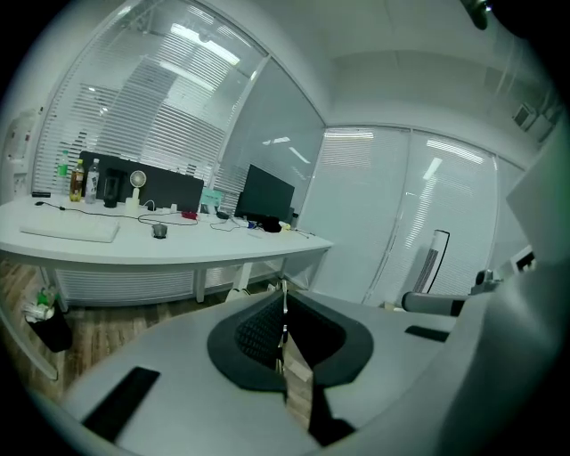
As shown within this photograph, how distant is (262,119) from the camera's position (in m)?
1.01

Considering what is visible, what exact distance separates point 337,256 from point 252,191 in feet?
4.02

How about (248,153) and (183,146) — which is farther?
(248,153)

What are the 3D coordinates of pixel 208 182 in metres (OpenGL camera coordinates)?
(-0.545, 0.323, -0.872)

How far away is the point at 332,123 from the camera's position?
166.8 cm

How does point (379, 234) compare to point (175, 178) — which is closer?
point (175, 178)

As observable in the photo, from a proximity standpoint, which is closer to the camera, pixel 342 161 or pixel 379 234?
pixel 379 234

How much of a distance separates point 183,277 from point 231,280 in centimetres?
52.5

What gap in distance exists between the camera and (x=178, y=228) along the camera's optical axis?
527 millimetres

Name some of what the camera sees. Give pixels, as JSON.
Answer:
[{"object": "stick", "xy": [285, 298]}]

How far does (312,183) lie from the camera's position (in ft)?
6.01

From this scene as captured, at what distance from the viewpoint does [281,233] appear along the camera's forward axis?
1171 mm

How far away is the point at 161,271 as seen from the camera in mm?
297

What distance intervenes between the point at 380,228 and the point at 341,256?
1.823 feet

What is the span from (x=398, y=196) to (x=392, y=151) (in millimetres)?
566

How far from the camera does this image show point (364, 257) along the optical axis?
1.37 metres

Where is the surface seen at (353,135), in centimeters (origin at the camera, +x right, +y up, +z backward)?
(94.0, 124.8, -151.9)

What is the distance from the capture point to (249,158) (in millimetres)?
1067
